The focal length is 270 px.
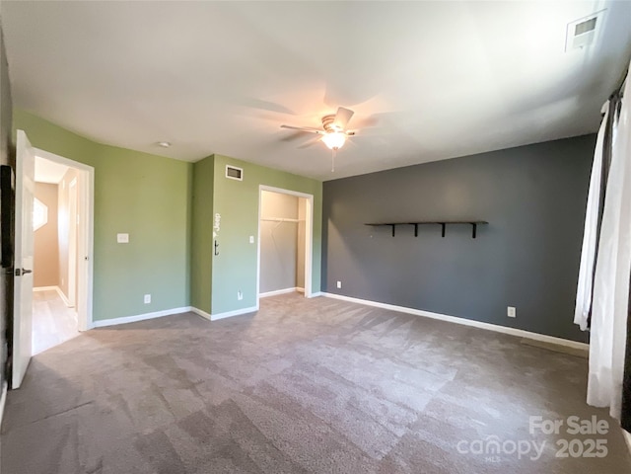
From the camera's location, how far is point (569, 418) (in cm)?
199

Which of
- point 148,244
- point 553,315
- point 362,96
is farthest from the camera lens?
point 148,244

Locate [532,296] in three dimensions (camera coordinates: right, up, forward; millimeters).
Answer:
(2895, -794, 3621)

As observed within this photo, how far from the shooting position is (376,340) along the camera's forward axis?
345 centimetres

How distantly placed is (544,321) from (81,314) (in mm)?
6076

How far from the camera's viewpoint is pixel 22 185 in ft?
7.46

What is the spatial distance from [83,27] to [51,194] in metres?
6.67

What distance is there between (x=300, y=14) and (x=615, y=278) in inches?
91.3

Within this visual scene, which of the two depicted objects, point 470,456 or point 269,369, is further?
point 269,369

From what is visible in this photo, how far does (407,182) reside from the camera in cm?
479

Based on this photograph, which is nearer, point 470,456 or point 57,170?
point 470,456

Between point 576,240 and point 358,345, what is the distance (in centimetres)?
298

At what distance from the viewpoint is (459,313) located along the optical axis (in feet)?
13.8

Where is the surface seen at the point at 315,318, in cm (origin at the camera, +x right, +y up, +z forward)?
(1, -130, 436)

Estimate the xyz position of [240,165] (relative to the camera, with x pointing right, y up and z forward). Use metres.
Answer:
(-1.24, 1.17, 4.46)

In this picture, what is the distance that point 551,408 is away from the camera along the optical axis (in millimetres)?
2096

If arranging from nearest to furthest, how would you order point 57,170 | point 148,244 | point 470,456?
point 470,456
point 148,244
point 57,170

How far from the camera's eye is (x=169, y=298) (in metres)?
4.41

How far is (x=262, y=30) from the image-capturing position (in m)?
1.61

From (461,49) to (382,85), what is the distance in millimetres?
589

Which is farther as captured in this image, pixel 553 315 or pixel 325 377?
pixel 553 315

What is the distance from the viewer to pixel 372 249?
5.27 meters

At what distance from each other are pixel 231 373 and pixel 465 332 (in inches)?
124
